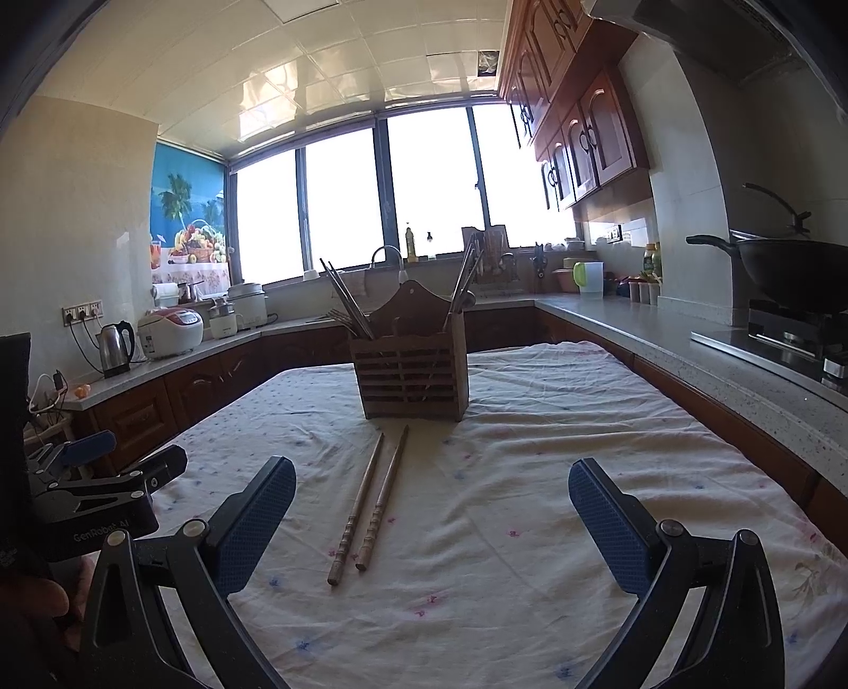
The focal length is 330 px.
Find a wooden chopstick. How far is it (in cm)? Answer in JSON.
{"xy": [337, 570], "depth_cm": 18.3}
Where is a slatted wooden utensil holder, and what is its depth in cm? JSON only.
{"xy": [411, 371], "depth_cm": 42.0}
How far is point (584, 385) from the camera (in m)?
0.471
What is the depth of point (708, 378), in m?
0.298
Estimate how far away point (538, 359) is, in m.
0.637
